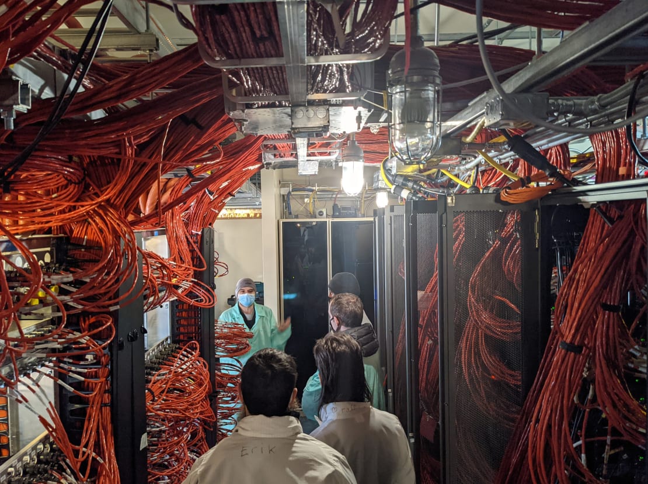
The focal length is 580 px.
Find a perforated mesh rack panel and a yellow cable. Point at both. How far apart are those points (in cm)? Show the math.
Perforated mesh rack panel: at (484, 345), depth ≈ 230.5 cm
Yellow cable: at (498, 166), depth ≈ 198.8 cm
Gap across the image ≈ 66.5 cm
Depth gap = 230.5 - 198.8 = 31.7 cm
Total distance = √(gap across the image² + depth gap²) = √(66.5² + 31.7²) = 73.7 cm
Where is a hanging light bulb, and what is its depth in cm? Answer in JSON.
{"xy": [414, 104], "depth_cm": 146.6}
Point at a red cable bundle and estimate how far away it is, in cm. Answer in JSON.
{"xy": [589, 348], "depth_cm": 190.5}
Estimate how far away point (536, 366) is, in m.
2.147
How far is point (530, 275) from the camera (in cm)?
212.1
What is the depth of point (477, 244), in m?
2.281
